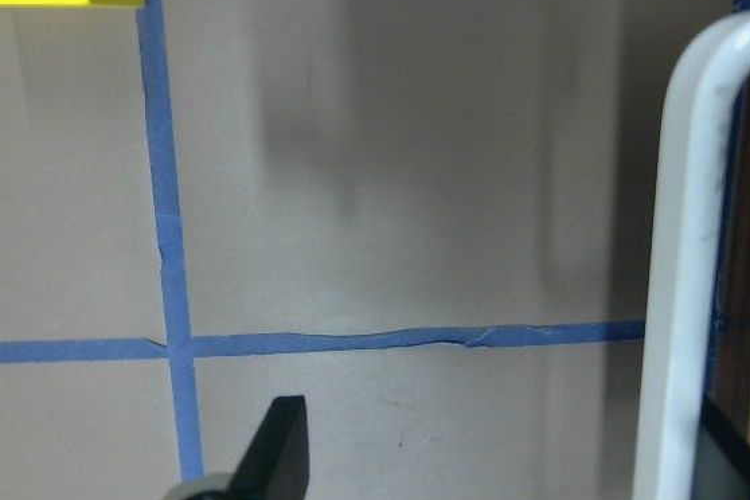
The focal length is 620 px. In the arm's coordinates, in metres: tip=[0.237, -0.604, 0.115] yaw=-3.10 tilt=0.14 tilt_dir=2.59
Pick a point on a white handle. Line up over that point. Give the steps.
White handle: at (715, 63)
Spot straight below the gripper: (432, 266)
Error right in the picture ≈ 0.053 m
Error up in the picture ≈ 0.086 m
Picture right, in the arm's axes = (cos(yaw), sin(yaw)) = (cos(-3.10), sin(-3.10)) = (-0.999, -0.042)
Picture up, in the arm's axes = (-sin(yaw), cos(yaw)) = (0.042, -0.999)
Move = error right × picture right + error up × picture up = 0.053 × (-0.999, -0.042) + 0.086 × (0.042, -0.999) = (-0.049, -0.088) m
New position = tip + move = (0.237, -0.604) + (-0.049, -0.088) = (0.188, -0.692) m
Length of the move = √((-0.049)² + (-0.088)²) = 0.101 m
Lined up already (within 0.02 m)? 0.101 ≥ 0.02, so no
